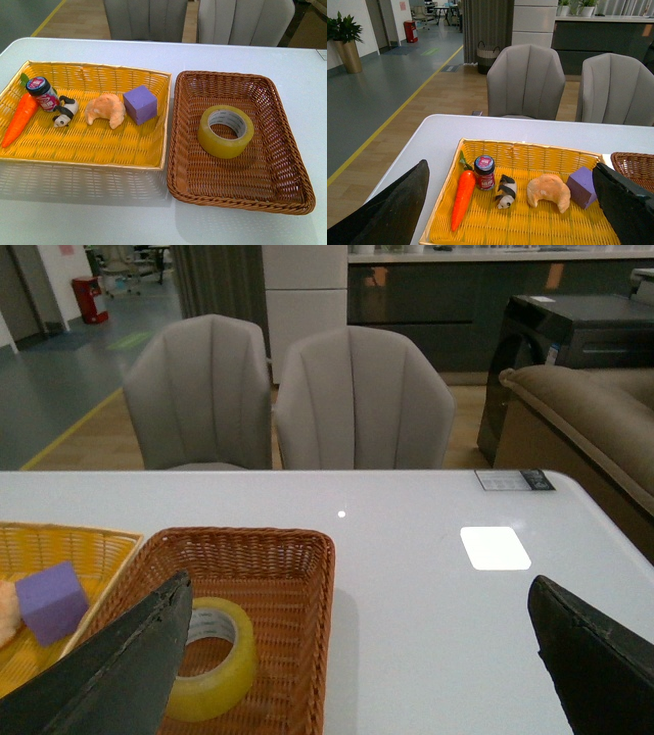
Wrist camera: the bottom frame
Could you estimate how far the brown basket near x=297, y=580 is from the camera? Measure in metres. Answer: About 0.536 metres.
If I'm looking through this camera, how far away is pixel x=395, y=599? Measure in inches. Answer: About 20.9 inches.
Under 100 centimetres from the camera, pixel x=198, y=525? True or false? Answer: True.
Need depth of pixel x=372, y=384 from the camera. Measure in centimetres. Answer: About 103.7 centimetres.
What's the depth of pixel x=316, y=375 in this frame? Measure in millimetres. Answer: About 1020 millimetres.
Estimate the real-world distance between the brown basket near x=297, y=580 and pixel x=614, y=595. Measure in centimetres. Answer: About 43.6 centimetres.
